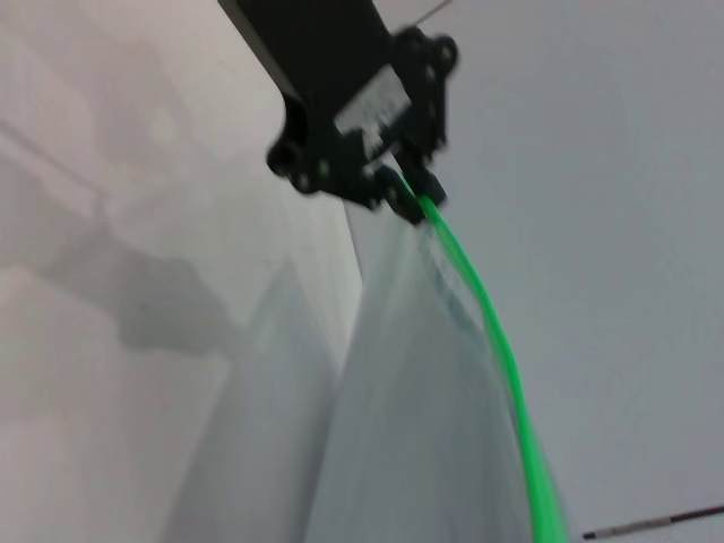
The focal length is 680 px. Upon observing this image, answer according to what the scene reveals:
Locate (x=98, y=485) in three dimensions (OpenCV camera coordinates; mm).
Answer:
(-114, 89, 290)

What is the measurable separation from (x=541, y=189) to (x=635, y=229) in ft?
0.239

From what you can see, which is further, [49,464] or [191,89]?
[191,89]

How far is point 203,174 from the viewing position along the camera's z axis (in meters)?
0.412

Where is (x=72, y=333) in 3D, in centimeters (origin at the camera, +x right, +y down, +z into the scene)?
(-13.2, 2.7, 30.6)

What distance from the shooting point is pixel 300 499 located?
1.259 feet

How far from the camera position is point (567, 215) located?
479mm

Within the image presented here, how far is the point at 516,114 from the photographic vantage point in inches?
20.44

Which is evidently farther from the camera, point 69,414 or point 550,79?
point 550,79

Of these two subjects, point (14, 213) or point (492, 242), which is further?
point (492, 242)

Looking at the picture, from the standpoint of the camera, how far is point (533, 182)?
1.638 ft

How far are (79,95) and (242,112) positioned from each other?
0.128 metres

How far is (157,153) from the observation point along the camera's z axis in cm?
38.8

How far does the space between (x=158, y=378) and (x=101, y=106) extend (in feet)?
0.490

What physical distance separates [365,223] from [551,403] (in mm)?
193

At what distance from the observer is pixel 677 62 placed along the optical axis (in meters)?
0.465

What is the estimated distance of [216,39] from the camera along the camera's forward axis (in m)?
0.477
